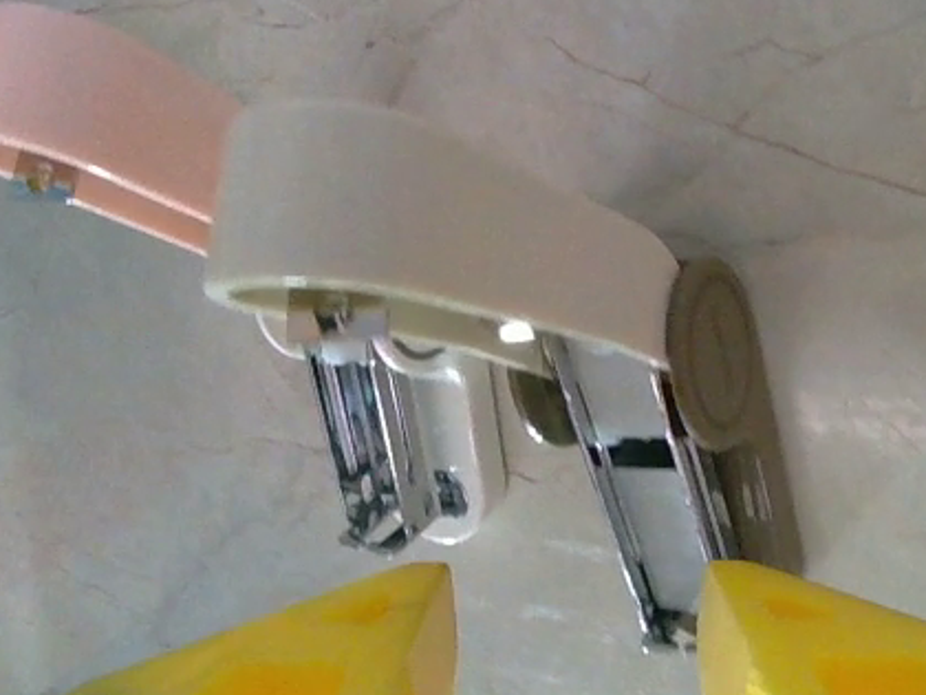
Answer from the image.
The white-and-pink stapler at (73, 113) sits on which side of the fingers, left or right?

left

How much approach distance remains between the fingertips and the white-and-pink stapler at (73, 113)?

2.1 centimeters

